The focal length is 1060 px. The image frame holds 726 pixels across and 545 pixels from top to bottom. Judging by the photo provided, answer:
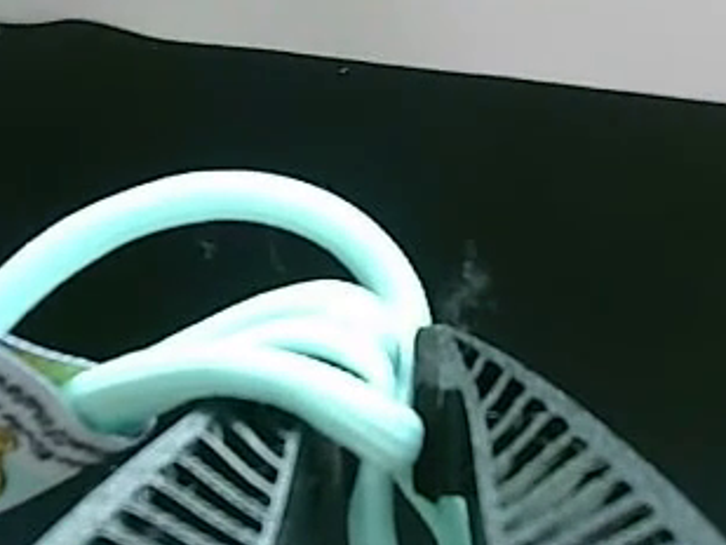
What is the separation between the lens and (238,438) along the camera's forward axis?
0.121 meters

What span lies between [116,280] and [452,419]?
12.50 inches

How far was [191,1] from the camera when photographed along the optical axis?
453 mm

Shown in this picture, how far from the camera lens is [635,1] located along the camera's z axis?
397mm

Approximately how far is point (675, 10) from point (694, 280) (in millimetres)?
106

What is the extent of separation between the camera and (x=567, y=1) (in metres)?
0.405

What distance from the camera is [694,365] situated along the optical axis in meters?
0.387

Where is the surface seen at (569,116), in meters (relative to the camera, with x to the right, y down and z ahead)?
(0.089, -0.067, 0.449)

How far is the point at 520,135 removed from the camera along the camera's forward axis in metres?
0.447

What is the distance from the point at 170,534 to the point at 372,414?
1.14 inches

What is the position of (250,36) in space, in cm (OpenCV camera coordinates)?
(-4.9, -10.3, 46.4)

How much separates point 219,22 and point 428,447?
14.38 inches

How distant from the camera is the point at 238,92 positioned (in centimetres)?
47.6

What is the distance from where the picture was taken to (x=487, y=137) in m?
0.448

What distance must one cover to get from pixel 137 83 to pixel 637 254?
23.7cm

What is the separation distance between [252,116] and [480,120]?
0.100 meters

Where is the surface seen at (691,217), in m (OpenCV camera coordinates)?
(0.133, -0.022, 0.420)

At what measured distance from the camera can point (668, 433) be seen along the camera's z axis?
376 millimetres
